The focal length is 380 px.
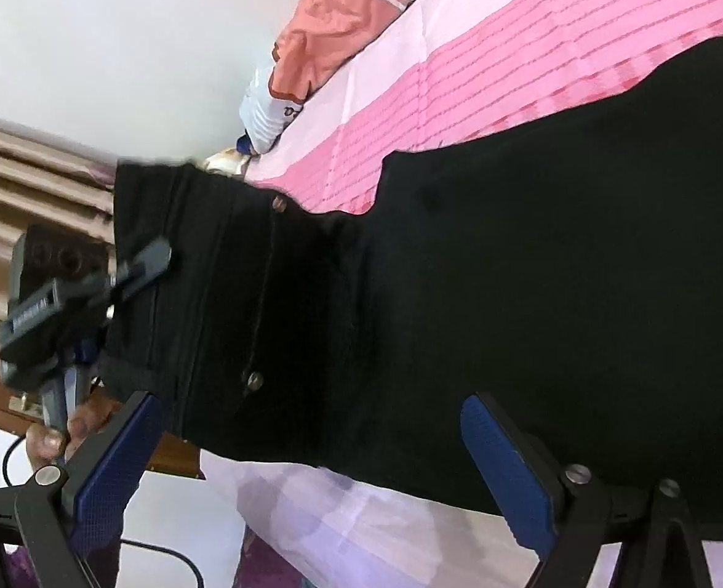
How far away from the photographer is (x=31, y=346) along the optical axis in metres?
0.161

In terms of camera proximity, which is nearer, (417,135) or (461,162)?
(461,162)

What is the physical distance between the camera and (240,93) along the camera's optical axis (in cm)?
75.7

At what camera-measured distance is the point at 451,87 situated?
0.280 meters

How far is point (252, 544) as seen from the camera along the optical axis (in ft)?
0.971

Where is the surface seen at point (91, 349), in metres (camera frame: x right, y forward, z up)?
(-0.177, 0.202, -0.038)

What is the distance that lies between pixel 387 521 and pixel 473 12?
41.8 cm

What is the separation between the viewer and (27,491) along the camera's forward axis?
0.159ft

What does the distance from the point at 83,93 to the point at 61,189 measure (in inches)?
12.81

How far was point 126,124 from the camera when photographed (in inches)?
33.32

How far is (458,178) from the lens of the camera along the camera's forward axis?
21.8cm

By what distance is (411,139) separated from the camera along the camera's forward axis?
1.011 feet

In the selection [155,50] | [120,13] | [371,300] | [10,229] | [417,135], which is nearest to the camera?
[371,300]

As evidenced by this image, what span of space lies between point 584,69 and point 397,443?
25.3 centimetres

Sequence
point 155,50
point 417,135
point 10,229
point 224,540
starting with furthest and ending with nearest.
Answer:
1. point 224,540
2. point 10,229
3. point 155,50
4. point 417,135

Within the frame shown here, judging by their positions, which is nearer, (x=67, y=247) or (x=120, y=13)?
(x=67, y=247)

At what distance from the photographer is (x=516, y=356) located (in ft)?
0.553

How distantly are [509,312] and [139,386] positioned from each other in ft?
0.656

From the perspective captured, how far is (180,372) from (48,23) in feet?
3.059

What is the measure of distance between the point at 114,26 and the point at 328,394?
85.3 centimetres

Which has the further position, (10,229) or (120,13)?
(10,229)

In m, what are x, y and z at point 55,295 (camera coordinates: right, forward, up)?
(-0.154, 0.146, -0.002)

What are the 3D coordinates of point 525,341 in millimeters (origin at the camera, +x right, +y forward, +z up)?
(78, 167, -22)
